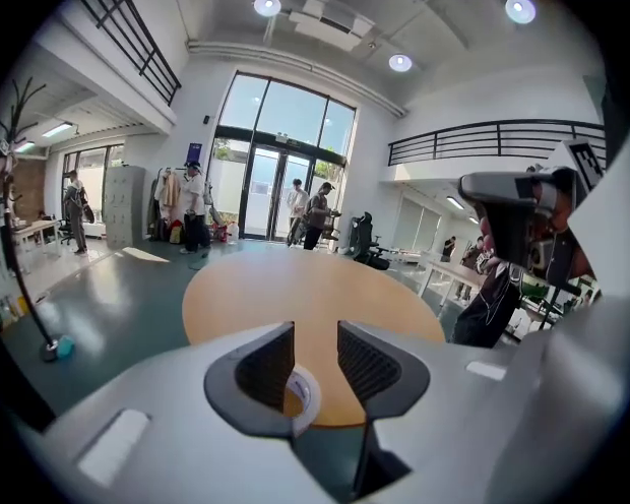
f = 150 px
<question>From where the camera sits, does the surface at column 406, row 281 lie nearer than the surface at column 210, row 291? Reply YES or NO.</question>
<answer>NO</answer>
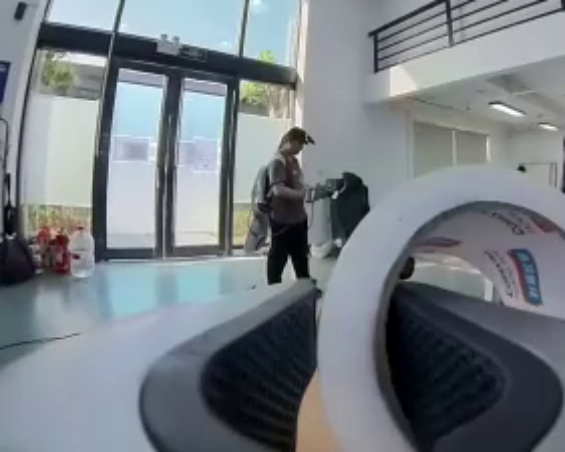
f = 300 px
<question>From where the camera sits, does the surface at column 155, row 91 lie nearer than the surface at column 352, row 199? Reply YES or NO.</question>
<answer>NO</answer>
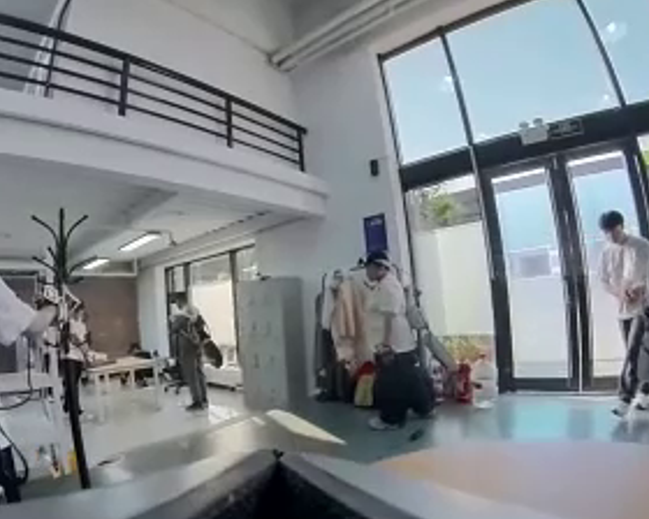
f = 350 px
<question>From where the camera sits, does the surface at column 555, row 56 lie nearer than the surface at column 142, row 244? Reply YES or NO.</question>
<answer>YES</answer>
